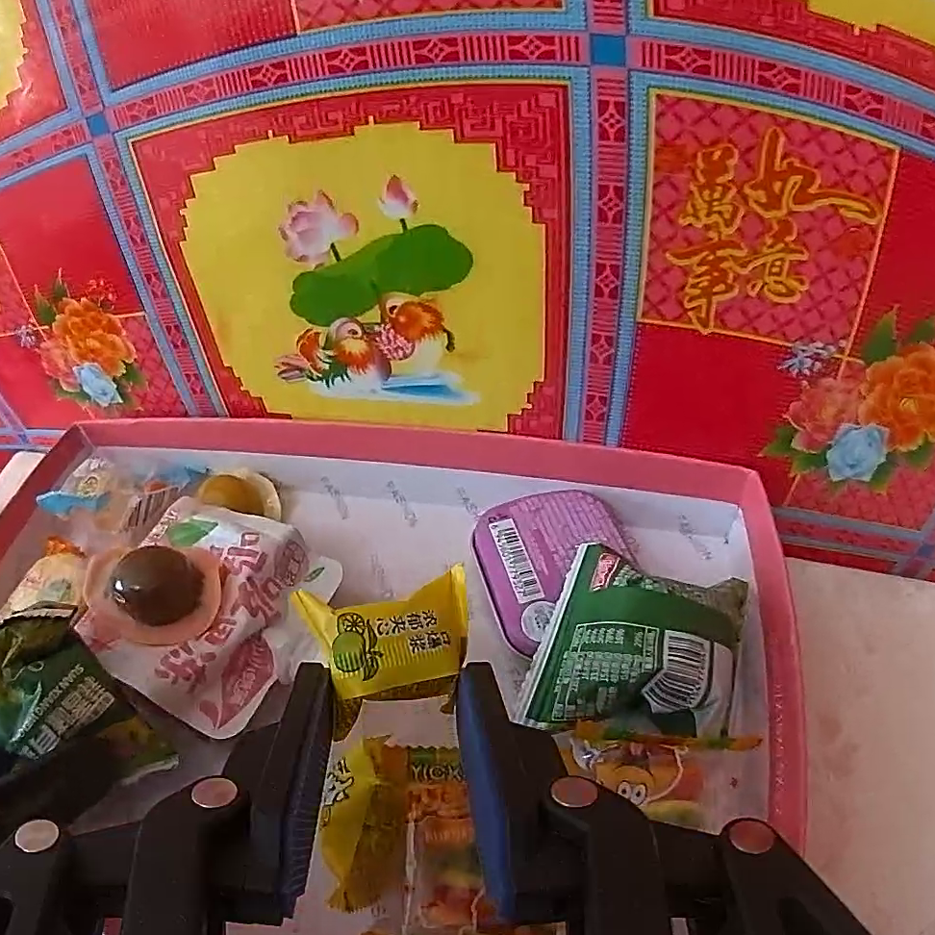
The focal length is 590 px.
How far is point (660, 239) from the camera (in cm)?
12.6
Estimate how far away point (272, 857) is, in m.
0.07
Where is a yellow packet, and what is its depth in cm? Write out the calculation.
Position in the image: (399, 648)
Endpoints: (328, 662), (467, 618)
Size in the image = √((467 − 328)² + (662 − 618)²) = 146 px
True size ≈ 3.0 cm
Depth = focal length × true size / size in the image = 590 × 3.0 / 146 = 12.1 cm
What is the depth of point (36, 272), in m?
0.19
